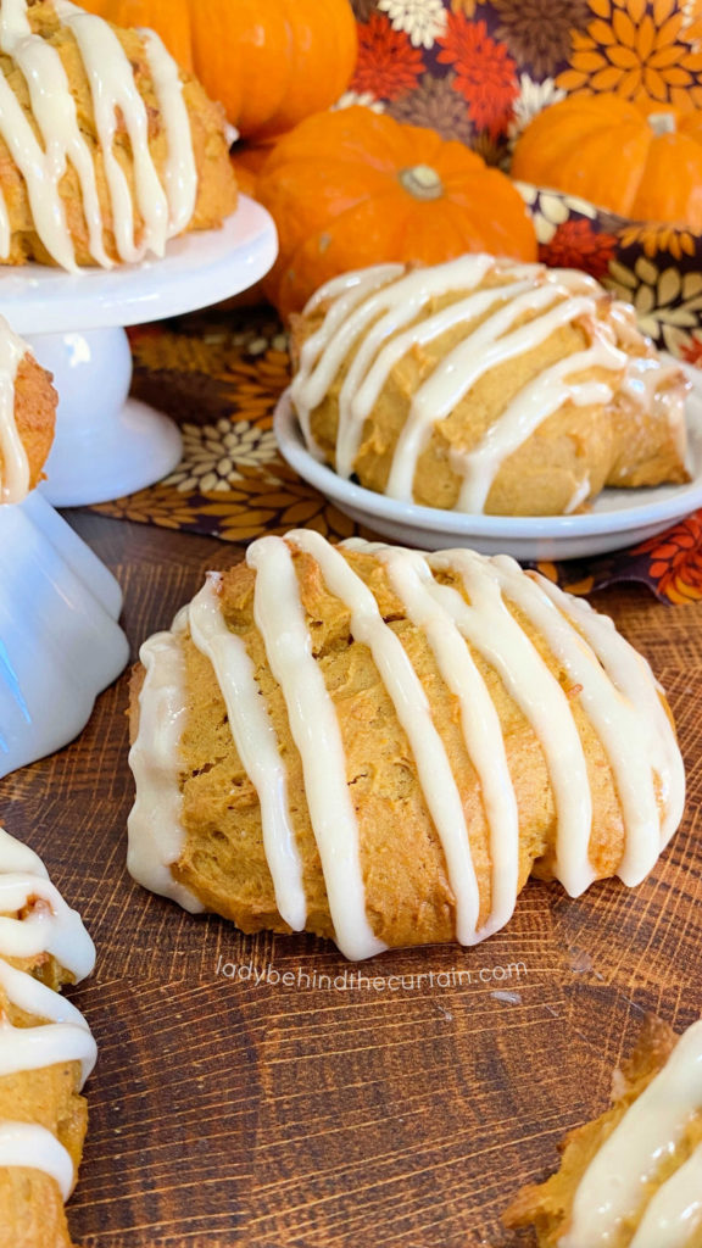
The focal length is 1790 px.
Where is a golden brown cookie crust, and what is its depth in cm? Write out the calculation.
Position in the image: (371, 776)
Edges: (135, 731), (622, 825)
Span in pixels = sqrt((622 - 135)**2 + (825 - 731)**2) = 496 px
Physical span ~ 8.0 cm
Depth = focal length * physical span / span in pixels = 1790 * 8.0 / 496 = 28.9 cm
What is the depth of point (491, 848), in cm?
28.5
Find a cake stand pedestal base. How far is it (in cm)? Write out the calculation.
Position in the image: (101, 421)
Edges: (78, 330), (118, 496)
Span in pixels = sqrt((118 - 78)**2 + (496 - 330)**2) = 171 px
Physical span ~ 3.8 cm
Depth = focal length * physical span / span in pixels = 1790 * 3.8 / 171 = 39.8 cm
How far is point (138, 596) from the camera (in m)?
0.36
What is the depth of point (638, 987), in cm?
28.7
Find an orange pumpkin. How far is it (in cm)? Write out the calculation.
Position in the image: (379, 202)
Edges: (261, 202), (521, 200)
Span in pixels = sqrt((521 - 261)**2 + (202 - 200)**2) = 260 px
Physical span ~ 6.4 cm
Depth = focal length * physical span / span in pixels = 1790 * 6.4 / 260 = 44.1 cm
